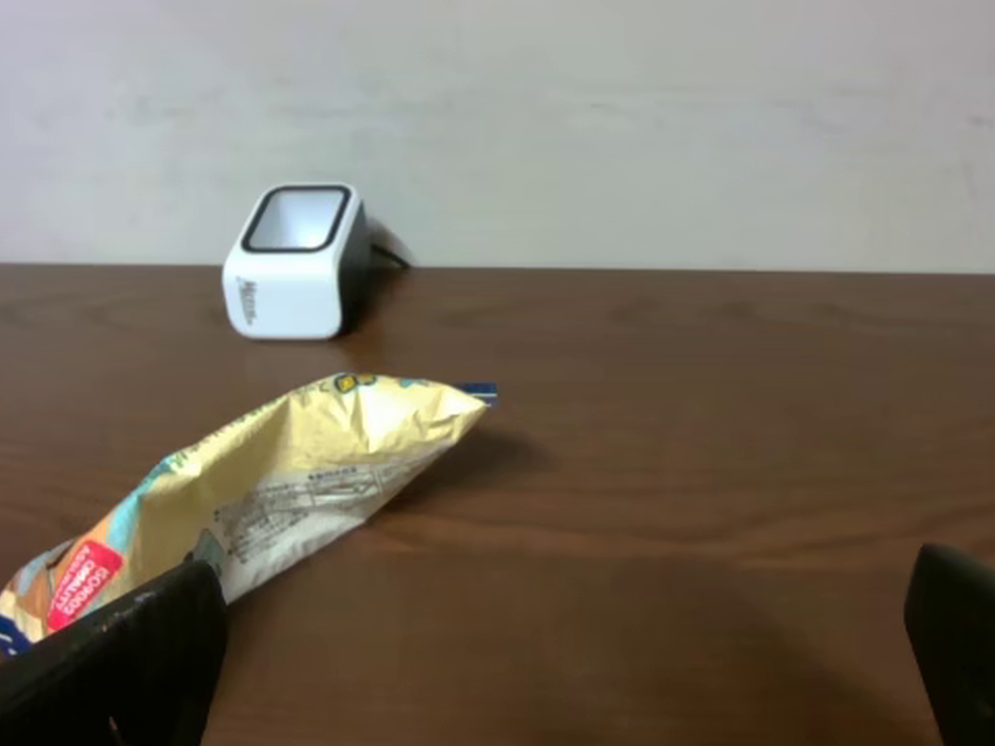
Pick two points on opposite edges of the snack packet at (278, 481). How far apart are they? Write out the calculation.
Physical size: about 21.0 cm
Edge pixels: (2, 647), (441, 384)
Size in the image = sqrt((441 - 2)^2 + (647 - 384)^2) = 512 px
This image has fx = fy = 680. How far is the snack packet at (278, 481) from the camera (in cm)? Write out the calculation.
Distance = focal length * physical size / size in the image = 680 * 21.0 / 512 = 27.9 cm
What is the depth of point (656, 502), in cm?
34.9
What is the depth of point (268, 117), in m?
0.569
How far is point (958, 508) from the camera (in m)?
0.336
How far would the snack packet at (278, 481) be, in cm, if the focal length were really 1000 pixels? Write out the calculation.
Distance = focal length * physical size / size in the image = 1000 * 21.0 / 512 = 41.0 cm
